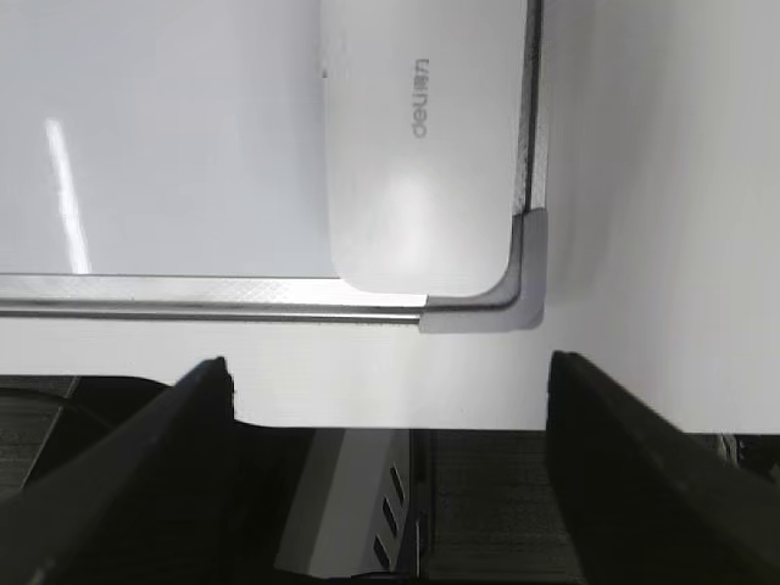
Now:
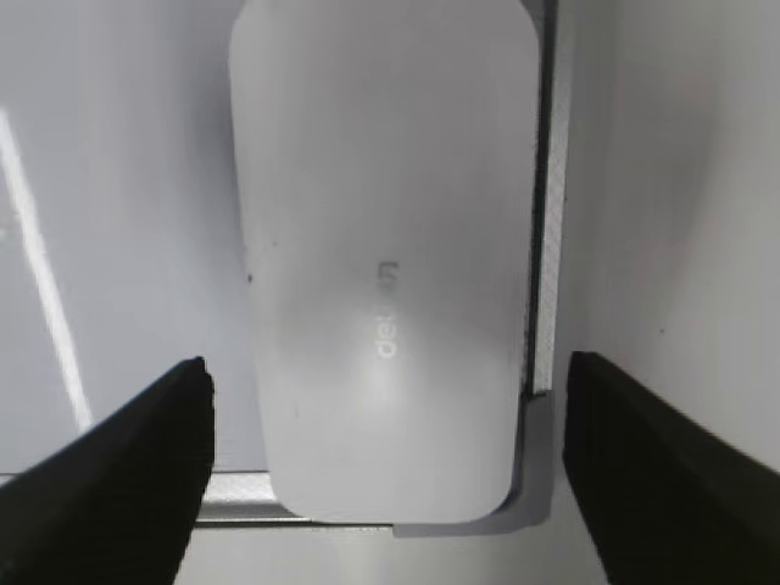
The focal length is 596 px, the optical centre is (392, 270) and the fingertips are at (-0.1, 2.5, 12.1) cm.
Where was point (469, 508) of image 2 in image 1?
[475, 275]
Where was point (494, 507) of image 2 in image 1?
[495, 282]
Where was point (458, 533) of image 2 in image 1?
[468, 323]
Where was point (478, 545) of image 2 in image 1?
[484, 344]
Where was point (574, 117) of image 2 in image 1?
out of view
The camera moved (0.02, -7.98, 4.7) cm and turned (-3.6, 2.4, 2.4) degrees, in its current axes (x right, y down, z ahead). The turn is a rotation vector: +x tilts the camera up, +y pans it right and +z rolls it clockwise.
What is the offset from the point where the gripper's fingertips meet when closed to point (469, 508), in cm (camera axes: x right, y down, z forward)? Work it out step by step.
Match in image 1: (475, 275)
Lens distortion: small
Without the rotation = (475, 275) rotated by (3.6, -2.4, -2.4) degrees = (449, 235)
Shift in y = 235 - 508 = -273 px
Pixels from centre = 235 - 270 = -35 px
Depth = (focal length · move down - pixels from centre · move ahead) / shift = (596 · (-7.98) - (-35) · 4.7) / (-273) = (-4756.08 - (-164.5)) / (-273) = -4591.58 / (-273) = 16.8 cm
Right of the camera = (x - centre x) · depth / focal length = (469 - 392) · 16.8 / 596 = 2.2 cm
Down from the camera = (y - centre y) · depth / focal length = (508 - 270) · 16.8 / 596 = 6.7 cm
From the fingertips = (right, down, depth) - fingertips = (2.2, 6.7, 16.8) - (-0.1, 2.5, 12.1) = (2.3, 4.2, 4.7) cm
Would the fingertips close on that exact spot? no
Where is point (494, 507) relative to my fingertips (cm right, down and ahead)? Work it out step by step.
Match in image 1: (495, 282)
Lens distortion: small
Without the rotation = (495, 282) rotated by (3.6, -2.4, -2.4) degrees = (469, 241)
Shift in y = 241 - 507 = -266 px
Pixels from centre = 241 - 270 = -29 px
Depth = (focal length · move down - pixels from centre · move ahead) / shift = (596 · (-7.98) - (-29) · 4.7) / (-266) = (-4756.08 - (-136.3)) / (-266) = -4619.78 / (-266) = 17.4 cm
Right of the camera = (x - centre x) · depth / focal length = (494 - 392) · 17.4 / 596 = 3.0 cm
Down from the camera = (y - centre y) · depth / focal length = (507 - 270) · 17.4 / 596 = 6.9 cm
From the fingertips = (right, down, depth) - fingertips = (3.0, 6.9, 17.4) - (-0.1, 2.5, 12.1) = (3.1, 4.4, 5.3) cm
Would the fingertips close on that exact spot? no
